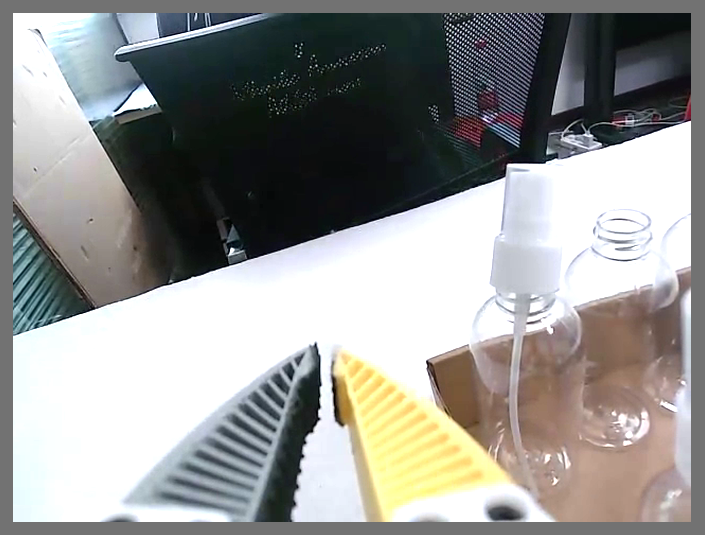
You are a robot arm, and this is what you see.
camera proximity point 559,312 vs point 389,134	Point 559,312.
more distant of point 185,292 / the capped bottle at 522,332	Point 185,292.
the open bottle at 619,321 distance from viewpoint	19 centimetres.
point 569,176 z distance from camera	45 centimetres.
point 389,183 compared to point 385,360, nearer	Point 385,360.
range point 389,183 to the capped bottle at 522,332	52 centimetres.
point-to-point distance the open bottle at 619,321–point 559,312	3 centimetres.
